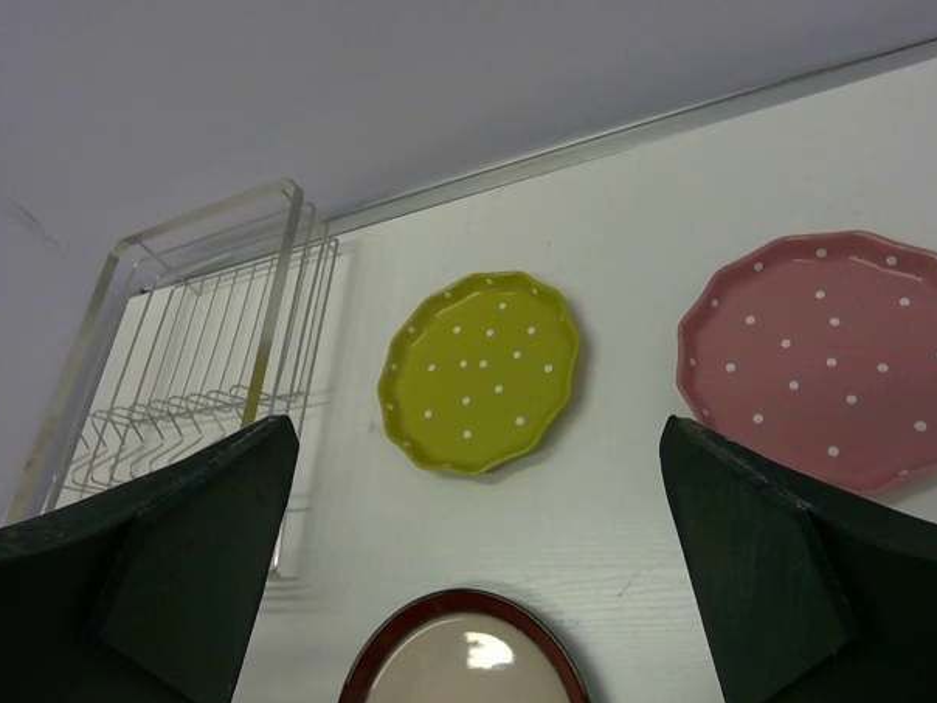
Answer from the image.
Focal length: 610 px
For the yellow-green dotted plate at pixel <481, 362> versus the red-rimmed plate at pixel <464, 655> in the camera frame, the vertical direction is up.
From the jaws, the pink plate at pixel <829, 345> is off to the right as seen in the photo.
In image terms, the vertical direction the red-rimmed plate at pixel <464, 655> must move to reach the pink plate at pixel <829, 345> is up.
